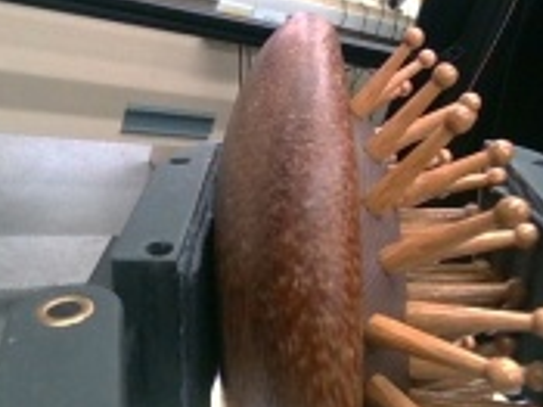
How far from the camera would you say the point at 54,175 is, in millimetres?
I'd estimate 1885 millimetres.
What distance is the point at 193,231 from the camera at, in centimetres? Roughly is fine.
Around 9 centimetres.
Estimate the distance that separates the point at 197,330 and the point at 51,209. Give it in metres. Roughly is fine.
~1.74 metres
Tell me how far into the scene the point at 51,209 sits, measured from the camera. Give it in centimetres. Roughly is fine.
About 174 centimetres from the camera.
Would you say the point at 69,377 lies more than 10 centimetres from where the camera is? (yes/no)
no
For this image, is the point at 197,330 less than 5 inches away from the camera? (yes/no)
yes
